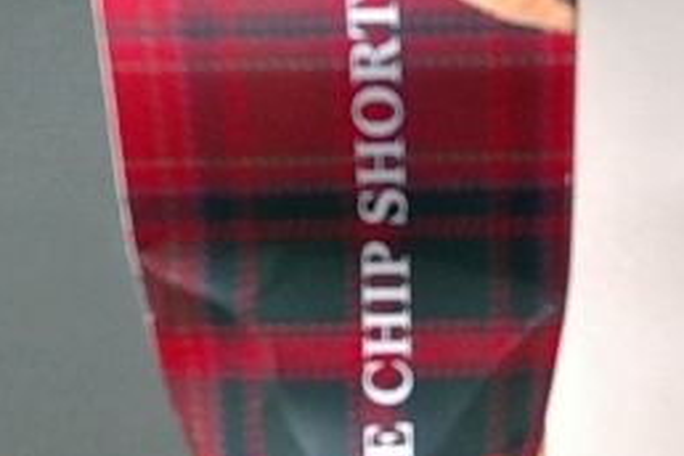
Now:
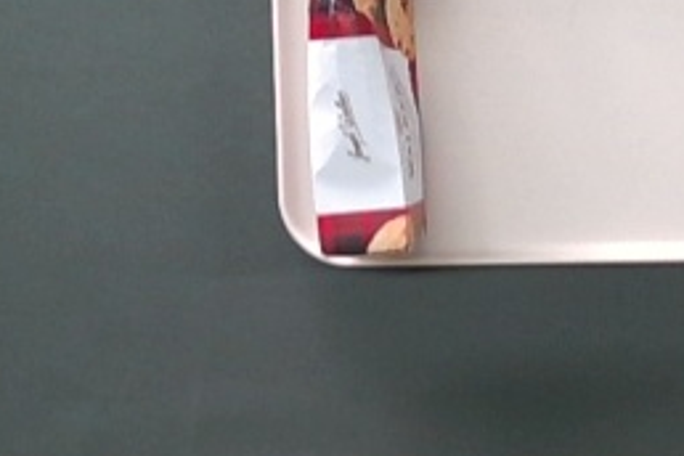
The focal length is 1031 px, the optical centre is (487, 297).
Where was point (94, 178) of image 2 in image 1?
out of view
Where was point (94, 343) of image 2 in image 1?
out of view
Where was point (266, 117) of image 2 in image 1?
hidden
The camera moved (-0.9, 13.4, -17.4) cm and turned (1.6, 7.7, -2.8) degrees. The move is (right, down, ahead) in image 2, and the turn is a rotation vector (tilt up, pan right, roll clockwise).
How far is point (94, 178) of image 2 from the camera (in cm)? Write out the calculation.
Match in image 1: out of view, so can't triangulate
Depth by eye ≈ 49.0 cm
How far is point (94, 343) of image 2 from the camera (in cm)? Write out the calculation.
Match in image 1: out of view, so can't triangulate
Depth by eye ≈ 50.1 cm
